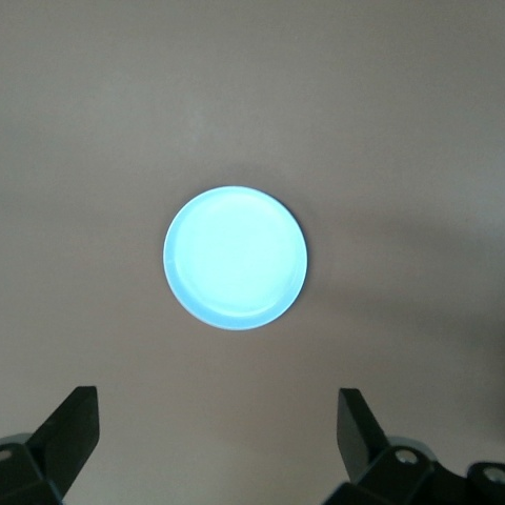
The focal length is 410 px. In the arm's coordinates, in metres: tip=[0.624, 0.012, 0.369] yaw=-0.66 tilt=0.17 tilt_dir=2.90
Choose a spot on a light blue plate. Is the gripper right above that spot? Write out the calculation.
Light blue plate: pixel (234, 251)
Going straight down, the gripper lands at: (280, 260)
Gap right in the image ≈ -0.061 m
Gap up in the image ≈ 0.011 m
Image right, in the arm's axes = (cos(yaw), sin(yaw)) = (cos(-0.66), sin(-0.66)) = (0.790, -0.613)
Image up, in the arm's axes = (-sin(yaw), cos(yaw)) = (0.613, 0.790)
Move = gap right × image right + gap up × image up = -0.061 × (0.790, -0.613) + 0.011 × (0.613, 0.790) = (-0.041, 0.046) m
Goal = tip + move = (0.624, 0.012) + (-0.041, 0.046) = (0.583, 0.058) m
Length of the move = √((-0.041)² + 0.046²) = 0.062 m
Lined up (within 0.02 m)? 0.062 ≥ 0.02, so no
